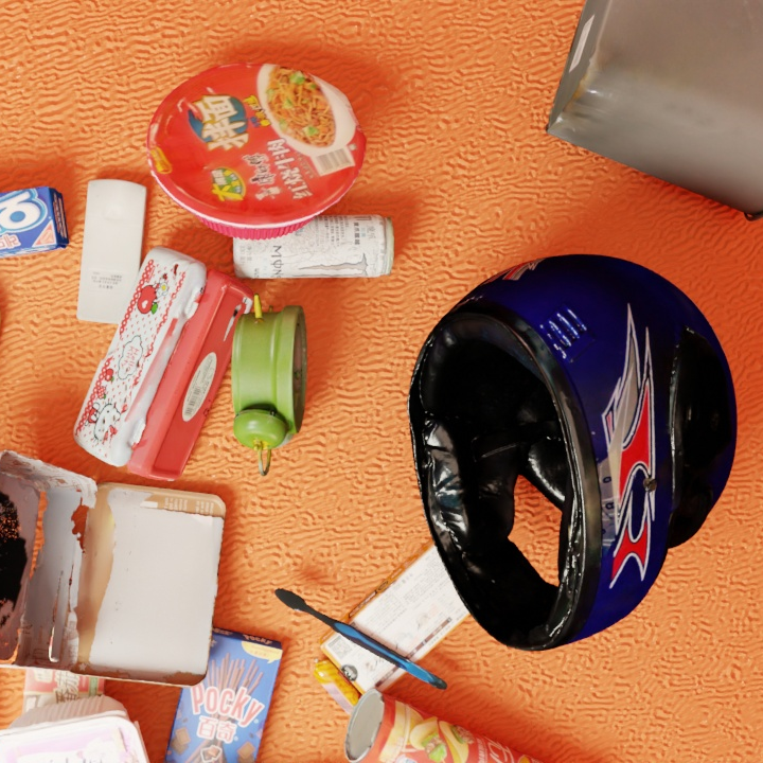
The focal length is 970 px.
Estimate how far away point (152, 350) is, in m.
0.853
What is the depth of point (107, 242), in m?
0.909
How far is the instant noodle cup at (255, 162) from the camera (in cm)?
87.3
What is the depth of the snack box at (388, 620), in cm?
93.4
